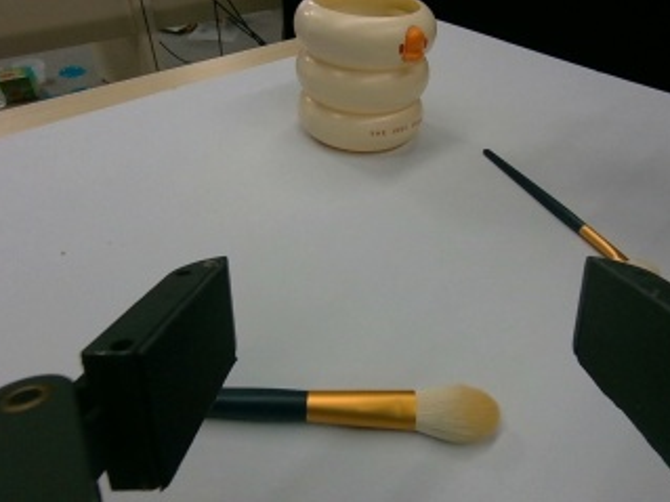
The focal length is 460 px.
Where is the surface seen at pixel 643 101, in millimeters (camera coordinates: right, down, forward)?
(320, -155, 446)

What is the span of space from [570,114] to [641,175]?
4.14 inches

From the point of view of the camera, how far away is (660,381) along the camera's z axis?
0.239ft

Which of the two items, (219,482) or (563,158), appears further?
(563,158)

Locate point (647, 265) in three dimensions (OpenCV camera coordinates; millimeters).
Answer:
(197, 9, 271)

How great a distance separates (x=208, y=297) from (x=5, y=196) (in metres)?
0.292

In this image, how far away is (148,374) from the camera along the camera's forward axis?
6.8 cm

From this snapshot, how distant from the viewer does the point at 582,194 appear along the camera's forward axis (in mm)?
327

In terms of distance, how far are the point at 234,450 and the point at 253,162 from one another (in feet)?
0.717

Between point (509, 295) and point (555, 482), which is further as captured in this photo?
point (509, 295)

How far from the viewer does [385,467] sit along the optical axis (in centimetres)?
18.1

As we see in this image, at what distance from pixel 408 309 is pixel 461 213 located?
99mm

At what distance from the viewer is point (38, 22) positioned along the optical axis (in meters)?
1.380

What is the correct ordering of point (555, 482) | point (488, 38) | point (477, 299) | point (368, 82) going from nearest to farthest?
1. point (555, 482)
2. point (477, 299)
3. point (368, 82)
4. point (488, 38)

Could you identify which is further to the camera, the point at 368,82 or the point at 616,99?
the point at 616,99

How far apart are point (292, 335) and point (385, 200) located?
12.9 centimetres

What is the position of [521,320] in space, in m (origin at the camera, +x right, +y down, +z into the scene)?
(0.101, 0.037, 0.239)

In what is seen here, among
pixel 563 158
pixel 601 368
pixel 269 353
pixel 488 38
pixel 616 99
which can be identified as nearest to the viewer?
pixel 601 368

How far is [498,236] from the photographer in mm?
290

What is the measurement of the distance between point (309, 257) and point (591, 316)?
0.635 ft

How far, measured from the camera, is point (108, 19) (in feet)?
4.960

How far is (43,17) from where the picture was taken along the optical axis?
1.383 m

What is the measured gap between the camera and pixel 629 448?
0.613 ft
